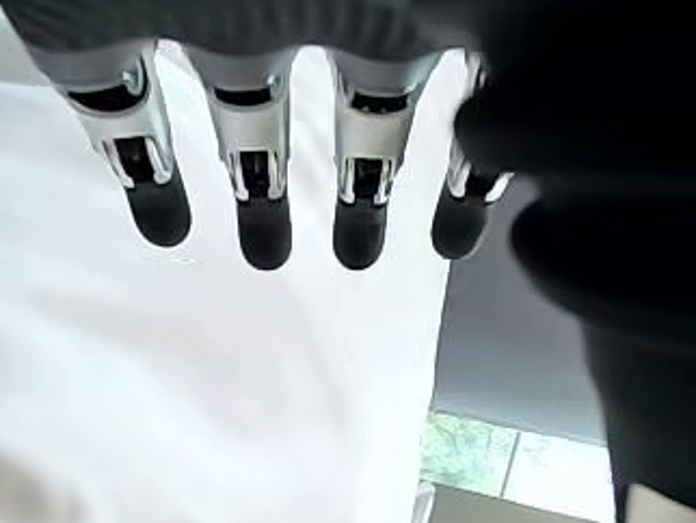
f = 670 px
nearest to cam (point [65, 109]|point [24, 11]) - Point [24, 11].
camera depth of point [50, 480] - 16.5 centimetres.
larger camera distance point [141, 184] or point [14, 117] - Point [14, 117].
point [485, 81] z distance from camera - 7.4 centimetres.
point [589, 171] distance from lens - 6.4 centimetres.
